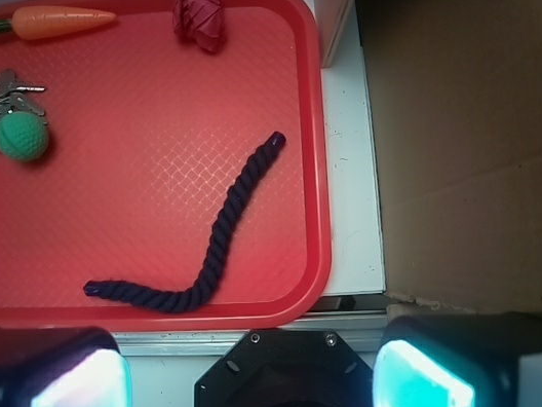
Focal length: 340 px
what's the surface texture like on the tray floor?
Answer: It has a fine embossed crosshatch pattern.
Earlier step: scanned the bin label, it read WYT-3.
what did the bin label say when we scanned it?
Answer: WYT-3
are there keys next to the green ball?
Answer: Yes, some metal keys are right beside it.
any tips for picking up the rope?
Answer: Grip it around the middle near the bend, since it may flex and the ends could droop.
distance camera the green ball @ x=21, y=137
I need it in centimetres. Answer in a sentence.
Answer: I'd say 27.2 cm.
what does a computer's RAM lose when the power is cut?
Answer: Its stored data
